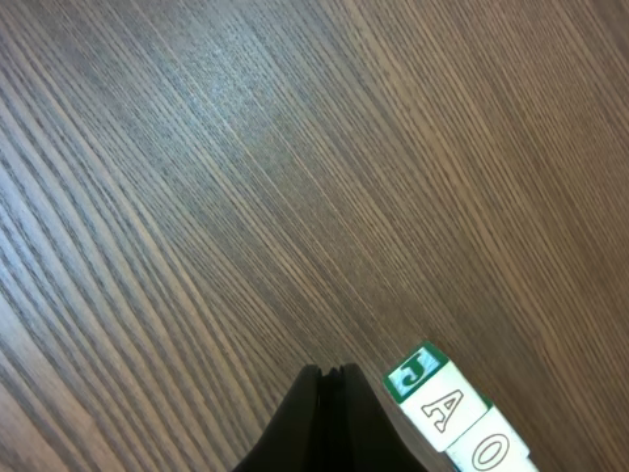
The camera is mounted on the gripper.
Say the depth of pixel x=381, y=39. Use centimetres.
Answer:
20.0 centimetres.
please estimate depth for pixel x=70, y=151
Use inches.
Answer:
7.3 inches.
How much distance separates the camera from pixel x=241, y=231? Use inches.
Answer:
7.7 inches.
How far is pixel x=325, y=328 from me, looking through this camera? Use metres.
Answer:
0.203 metres.
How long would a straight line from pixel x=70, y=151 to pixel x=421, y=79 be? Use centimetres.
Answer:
16.2 centimetres.
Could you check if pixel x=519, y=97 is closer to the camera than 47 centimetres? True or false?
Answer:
True.
